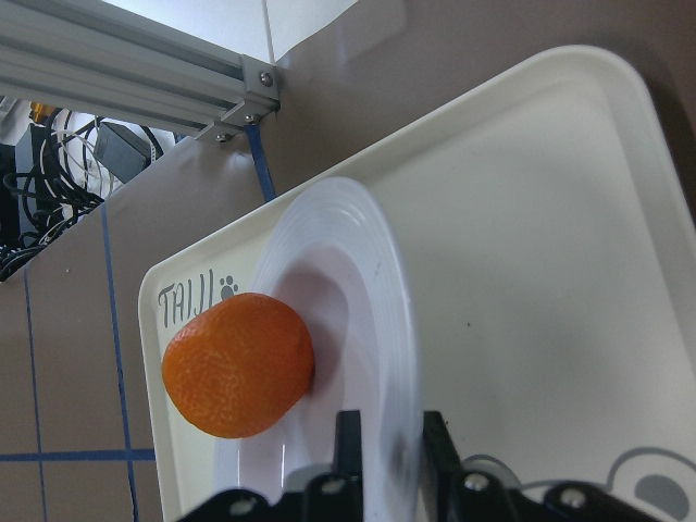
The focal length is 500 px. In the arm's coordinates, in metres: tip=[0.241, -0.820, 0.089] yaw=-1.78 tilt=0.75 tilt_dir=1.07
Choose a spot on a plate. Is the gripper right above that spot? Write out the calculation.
Plate: at (330, 263)
Where the gripper would land: (395, 444)
Gap right in the image ≈ -0.067 m
Gap up in the image ≈ 0.066 m
Image right, in the arm's axes = (cos(yaw), sin(yaw)) = (cos(-1.78), sin(-1.78)) = (-0.208, -0.978)
Image up, in the arm's axes = (-sin(yaw), cos(yaw)) = (0.978, -0.208)
Move = gap right × image right + gap up × image up = -0.067 × (-0.208, -0.978) + 0.066 × (0.978, -0.208) = (0.078, 0.052) m
Target = tip + move = (0.241, -0.820) + (0.078, 0.052) = (0.319, -0.768) m
Distance to move = √(0.078² + 0.052²) = 0.094 m
Lined up (within 0.02 m)? 0.094 ≥ 0.02, so no
